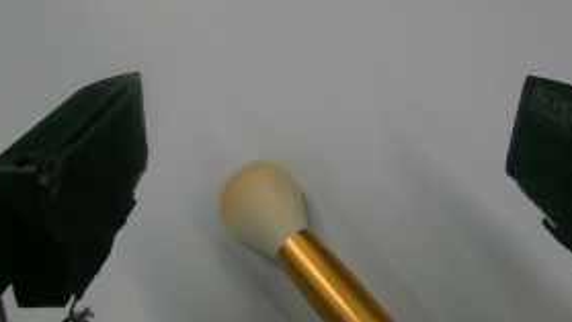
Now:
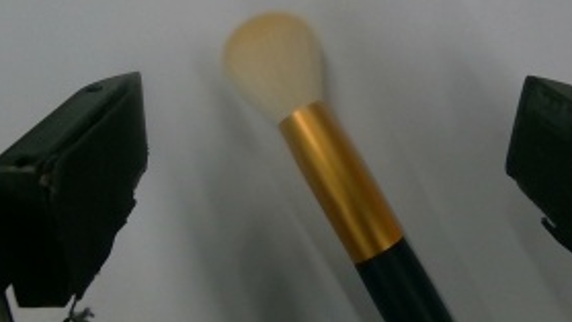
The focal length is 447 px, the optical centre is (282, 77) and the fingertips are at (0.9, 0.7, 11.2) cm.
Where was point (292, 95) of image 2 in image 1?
[282, 225]
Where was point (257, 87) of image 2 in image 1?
[251, 224]
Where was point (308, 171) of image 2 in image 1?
[307, 291]
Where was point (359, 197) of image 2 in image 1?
[357, 306]
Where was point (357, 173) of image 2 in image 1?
[350, 283]
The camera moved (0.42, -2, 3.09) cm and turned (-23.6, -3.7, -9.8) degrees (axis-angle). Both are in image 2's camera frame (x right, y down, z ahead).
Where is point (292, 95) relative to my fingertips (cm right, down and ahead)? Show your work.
Same point in image 1: (282, 225)
Lens distortion: small
Without the rotation = (282, 225) rotated by (23.6, 3.7, 9.8) degrees = (302, 37)
Disparity in y = 37 - 95 = -58 px
Pixels from centre = 37 - 77 = -40 px
Depth = (focal length * move down - pixels from centre * move ahead) / disparity = (447 * (-2) - (-40) * 3.09) / (-58) = (-894 - (-123.6)) / (-58) = -770.4 / (-58) = 13.3 cm
Right of the camera = (x - centre x) * depth / focal length = (292 - 282) * 13.3 / 447 = 0.3 cm
Down from the camera = (y - centre y) * depth / focal length = (95 - 77) * 13.3 / 447 = 0.5 cm
From the fingertips = (right, down, depth) - fingertips = (0.3, 0.5, 13.3) - (0.9, 0.7, 11.2) = (-0.6, -0.2, 2.1) cm
Would the fingertips close on that exact spot? no
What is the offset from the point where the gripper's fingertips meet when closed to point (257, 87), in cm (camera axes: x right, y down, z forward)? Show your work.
Same point in image 1: (251, 224)
Lens distortion: small
Without the rotation = (251, 224) rotated by (23.6, 3.7, 9.8) degrees = (273, 31)
Disparity in y = 31 - 87 = -56 px
Pixels from centre = 31 - 77 = -46 px
Depth = (focal length * move down - pixels from centre * move ahead) / disparity = (447 * (-2) - (-46) * 3.09) / (-56) = (-894 - (-142.14)) / (-56) = -751.86 / (-56) = 13.4 cm
Right of the camera = (x - centre x) * depth / focal length = (257 - 282) * 13.4 / 447 = -0.7 cm
Down from the camera = (y - centre y) * depth / focal length = (87 - 77) * 13.4 / 447 = 0.3 cm
From the fingertips = (right, down, depth) - fingertips = (-0.7, 0.3, 13.4) - (0.9, 0.7, 11.2) = (-1.6, -0.4, 2.2) cm
Would the fingertips close on that exact spot? no
